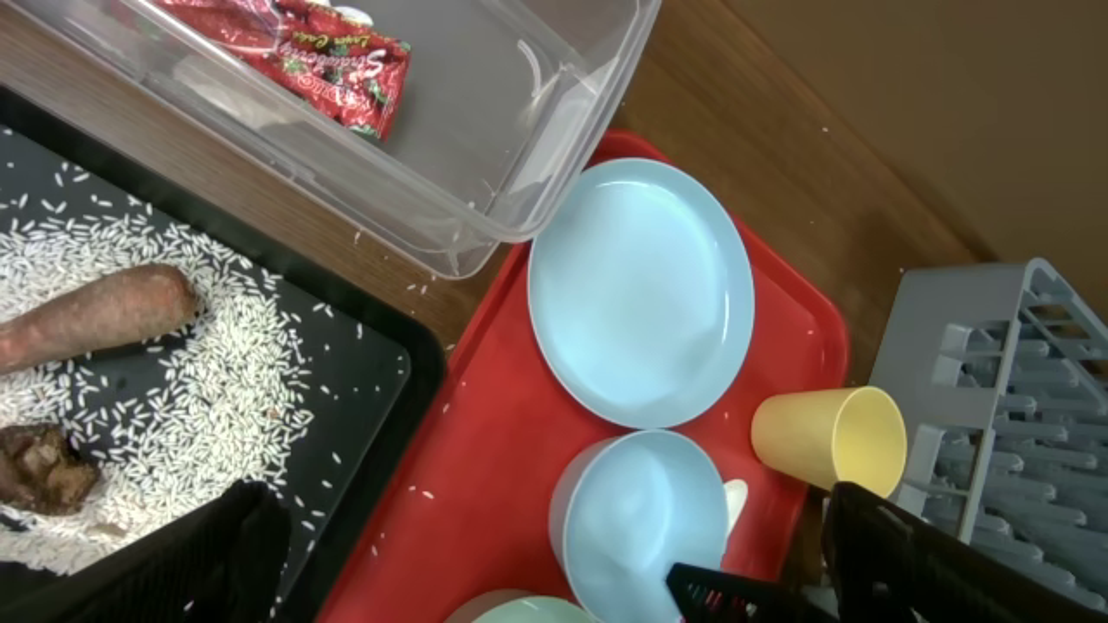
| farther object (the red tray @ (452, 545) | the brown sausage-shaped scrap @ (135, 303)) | The red tray |
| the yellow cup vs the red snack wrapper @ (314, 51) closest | The red snack wrapper |
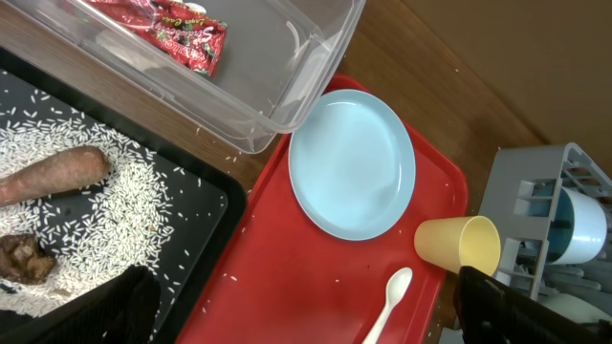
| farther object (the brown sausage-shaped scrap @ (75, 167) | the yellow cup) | The yellow cup |
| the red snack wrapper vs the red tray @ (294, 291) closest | The red snack wrapper |
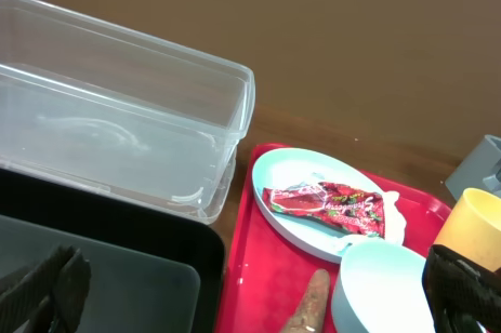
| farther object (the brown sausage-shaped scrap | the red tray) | The red tray |
